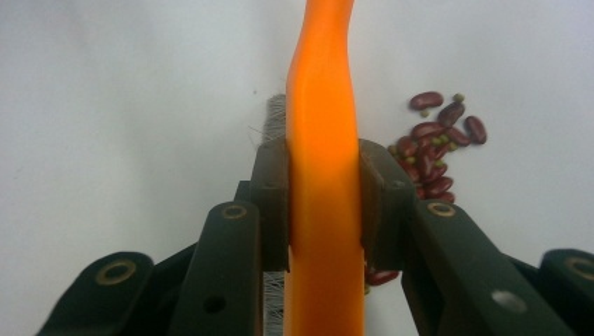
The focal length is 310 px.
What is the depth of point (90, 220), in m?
0.162
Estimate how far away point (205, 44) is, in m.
0.178
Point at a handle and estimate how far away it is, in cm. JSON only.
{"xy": [325, 105], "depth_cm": 8.0}
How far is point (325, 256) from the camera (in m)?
0.086
